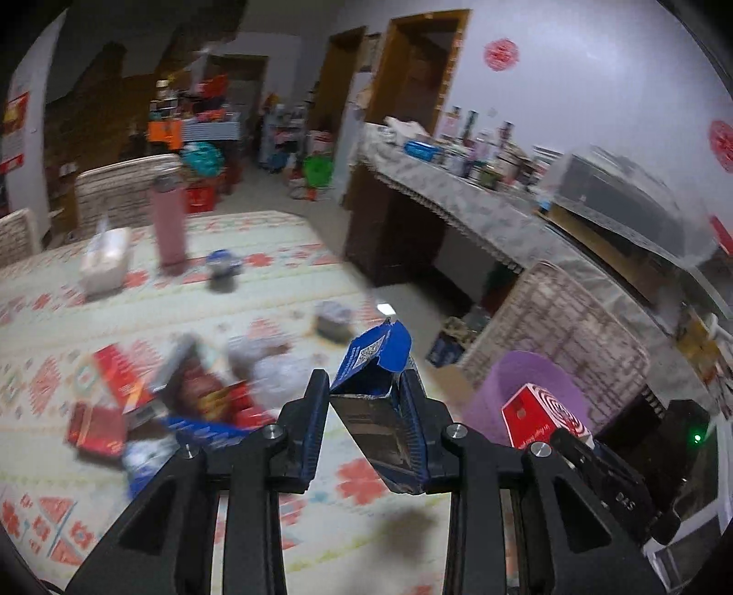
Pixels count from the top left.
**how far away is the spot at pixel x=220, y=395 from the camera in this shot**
approx. 23.8 cm

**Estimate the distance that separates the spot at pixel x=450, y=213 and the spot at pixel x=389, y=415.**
approx. 117.8 cm

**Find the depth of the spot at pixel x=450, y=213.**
approx. 114.5 cm

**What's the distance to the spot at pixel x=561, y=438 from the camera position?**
approx. 16.5 cm

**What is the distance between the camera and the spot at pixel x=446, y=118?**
approx. 159.1 cm

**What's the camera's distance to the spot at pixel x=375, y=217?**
approx. 161.6 cm

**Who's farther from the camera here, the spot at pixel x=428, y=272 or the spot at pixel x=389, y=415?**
the spot at pixel x=428, y=272

